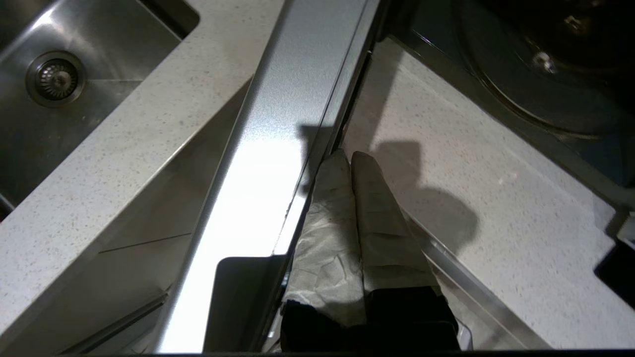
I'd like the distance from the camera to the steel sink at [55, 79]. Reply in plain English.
Estimated at 65.4cm.
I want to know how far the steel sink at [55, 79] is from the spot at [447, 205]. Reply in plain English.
Close to 77.9cm.
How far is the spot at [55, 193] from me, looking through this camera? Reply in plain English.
About 40.2cm.
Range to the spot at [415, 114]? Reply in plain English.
Around 40.1cm.
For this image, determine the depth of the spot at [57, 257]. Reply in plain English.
Looks like 39.8cm.
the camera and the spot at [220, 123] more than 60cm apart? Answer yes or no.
No
